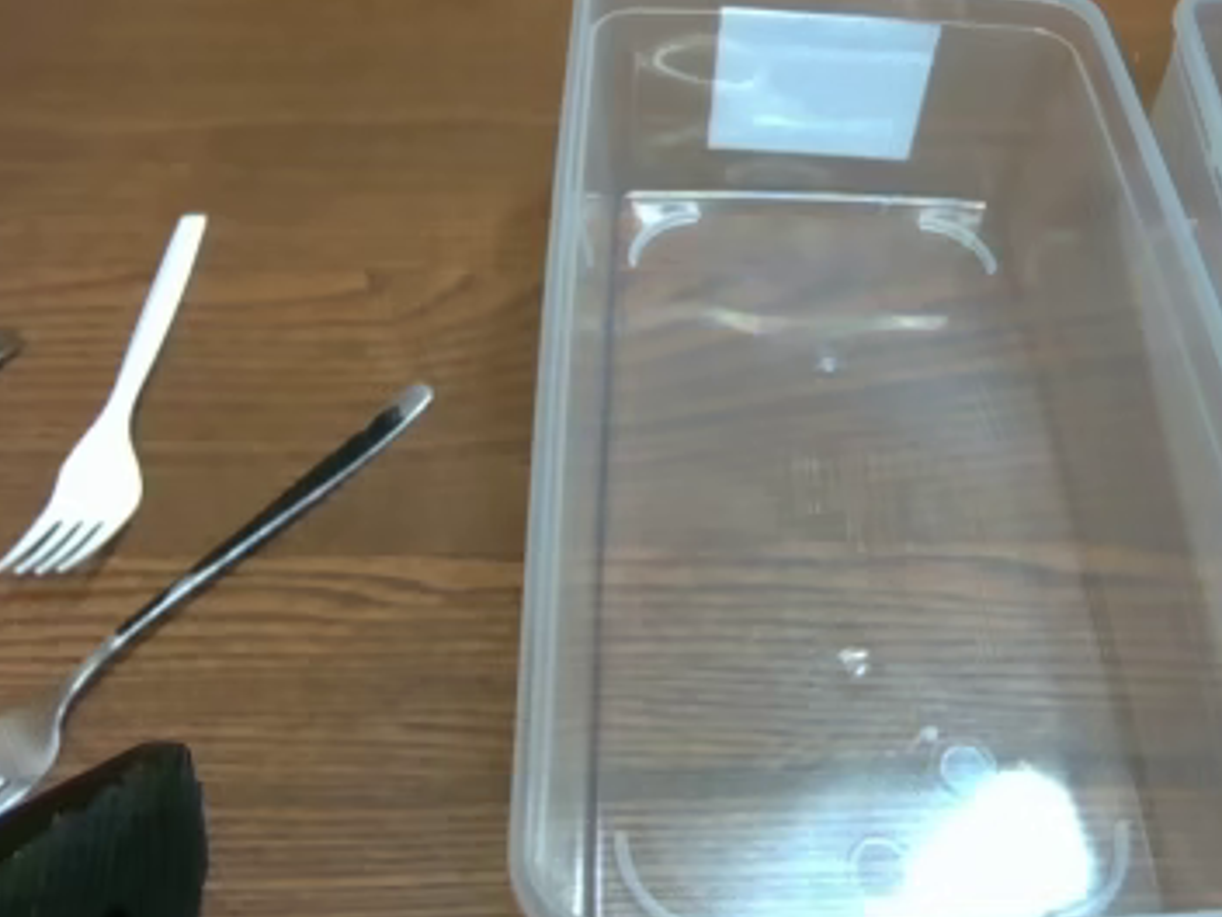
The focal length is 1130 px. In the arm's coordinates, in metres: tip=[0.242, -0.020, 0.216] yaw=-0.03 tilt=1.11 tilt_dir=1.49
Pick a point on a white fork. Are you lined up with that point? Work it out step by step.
White fork: at (102, 474)
Going straight down, the gripper lands: below the picture
Error right in the picture ≈ -0.189 m
Error up in the picture ≈ 0.167 m
Picture right, in the arm's axes = (cos(yaw), sin(yaw)) = (cos(-0.03), sin(-0.03)) = (1.000, -0.030)
Picture up, in the arm's axes = (-sin(yaw), cos(yaw)) = (0.030, 1.000)
Move = error right × picture right + error up × picture up = -0.189 × (1.000, -0.030) + 0.167 × (0.030, 1.000) = (-0.184, 0.173) m
Goal = tip + move = (0.242, -0.020) + (-0.184, 0.173) = (0.058, 0.153) m
Distance to move = √((-0.184)² + 0.173²) = 0.253 m
Lined up (within 0.02 m)? 0.253 ≥ 0.02, so no
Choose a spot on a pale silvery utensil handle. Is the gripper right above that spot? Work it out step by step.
Pale silvery utensil handle: at (164, 300)
Going straight down, the gripper lands: below the picture
Error right in the picture ≈ -0.193 m
Error up in the picture ≈ 0.243 m
Picture right, in the arm's axes = (cos(yaw), sin(yaw)) = (cos(-0.03), sin(-0.03)) = (1.000, -0.030)
Picture up, in the arm's axes = (-sin(yaw), cos(yaw)) = (0.030, 1.000)
Move = error right × picture right + error up × picture up = -0.193 × (1.000, -0.030) + 0.243 × (0.030, 1.000) = (-0.186, 0.249) m
Goal = tip + move = (0.242, -0.020) + (-0.186, 0.249) = (0.056, 0.229) m
Distance to move = √((-0.186)² + 0.249²) = 0.311 m
Lined up (within 0.02 m)? 0.311 ≥ 0.02, so no
